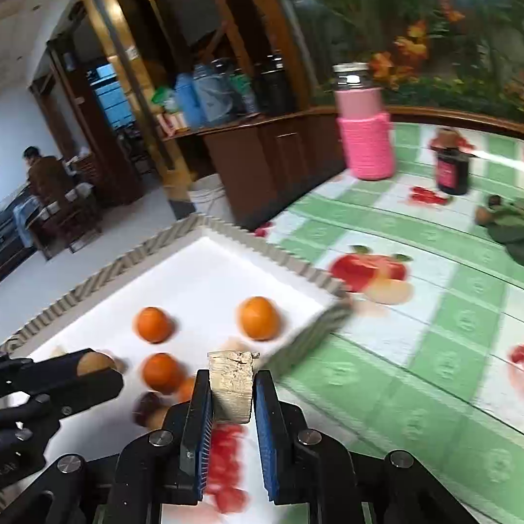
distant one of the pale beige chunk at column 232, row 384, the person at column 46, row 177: The person.
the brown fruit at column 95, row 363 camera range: 16 cm.
